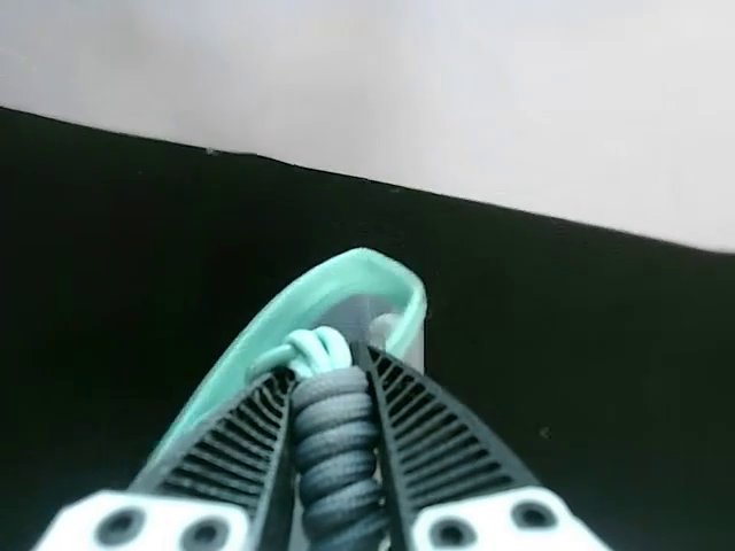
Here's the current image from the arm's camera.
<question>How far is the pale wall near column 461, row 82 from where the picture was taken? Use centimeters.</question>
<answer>It's 39.1 cm away.</answer>
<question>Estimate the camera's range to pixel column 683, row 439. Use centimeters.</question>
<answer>Maybe 34.7 cm.</answer>
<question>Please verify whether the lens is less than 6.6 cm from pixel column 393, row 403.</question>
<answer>No.</answer>
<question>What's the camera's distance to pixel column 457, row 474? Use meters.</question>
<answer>Roughly 0.087 m.</answer>
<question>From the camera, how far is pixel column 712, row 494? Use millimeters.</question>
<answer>325 mm, roughly.</answer>
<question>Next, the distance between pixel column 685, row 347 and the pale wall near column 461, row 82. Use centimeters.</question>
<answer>Estimated: 25.9 cm.</answer>
